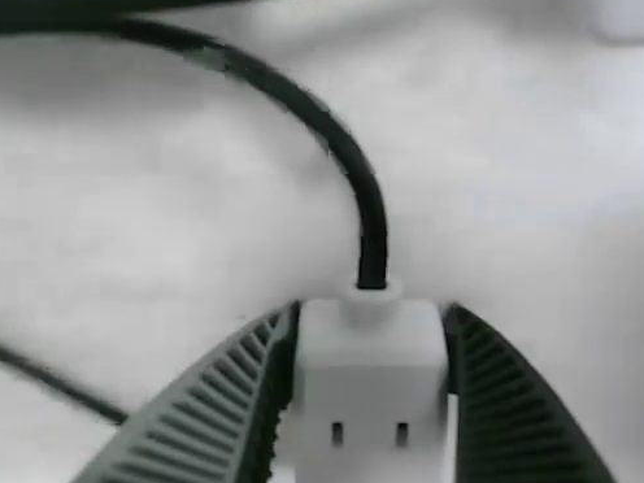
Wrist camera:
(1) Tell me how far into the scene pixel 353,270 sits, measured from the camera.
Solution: about 0.121 meters
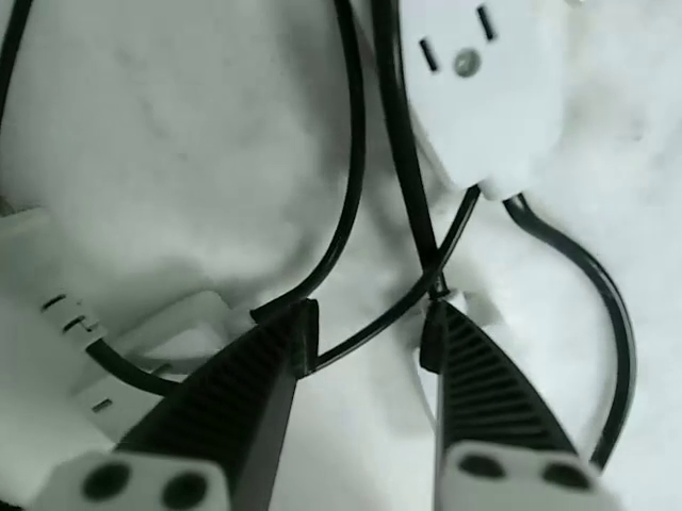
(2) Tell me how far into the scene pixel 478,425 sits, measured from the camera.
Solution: about 0.085 meters
